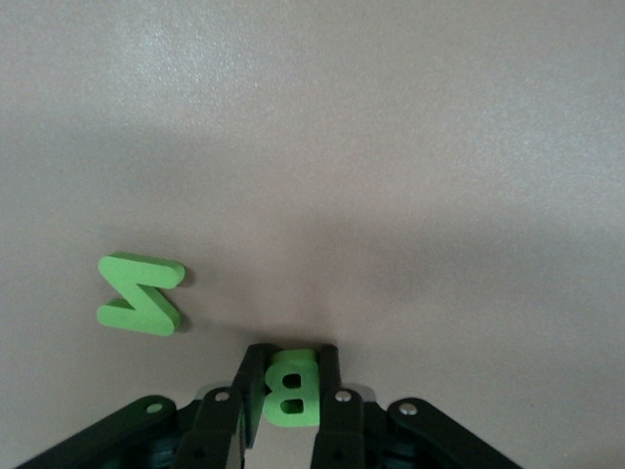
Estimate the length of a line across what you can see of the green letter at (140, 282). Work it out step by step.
Physical size ≈ 3.0 cm
Edges: (134, 330), (144, 256)
Size in the image = sqrt((144 - 134)^2 + (330 - 256)^2) = 75 px
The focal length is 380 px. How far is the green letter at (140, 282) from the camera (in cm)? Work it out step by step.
Depth = focal length * physical size / size in the image = 380 * 3.0 / 75 = 15.2 cm
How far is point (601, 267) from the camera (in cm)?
14.3
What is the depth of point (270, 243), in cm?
14.8
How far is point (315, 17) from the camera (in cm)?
13.0
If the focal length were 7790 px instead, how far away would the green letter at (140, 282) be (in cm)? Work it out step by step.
Depth = focal length * physical size / size in the image = 7790 * 3.0 / 75 = 311.6 cm
